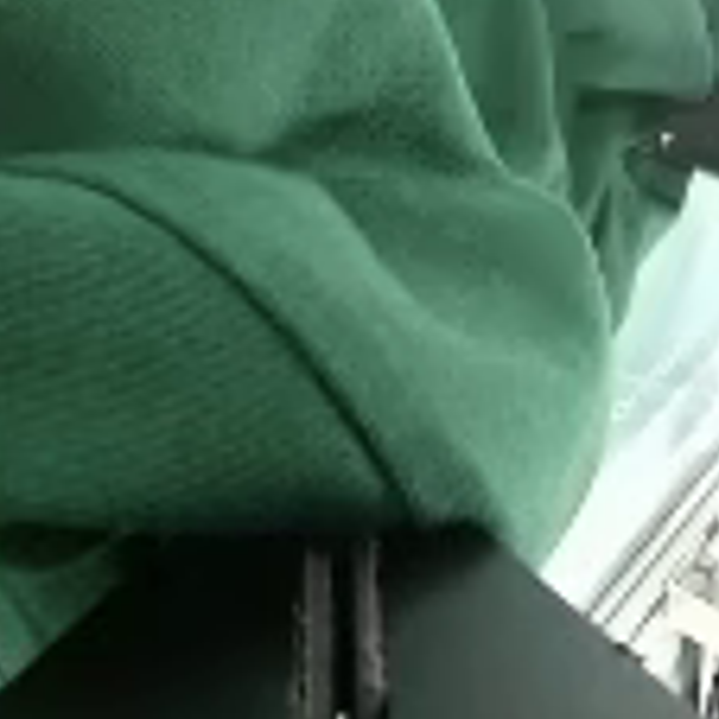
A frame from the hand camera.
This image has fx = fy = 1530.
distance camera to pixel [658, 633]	616 millimetres
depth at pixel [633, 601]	589 millimetres
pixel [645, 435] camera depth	569 millimetres
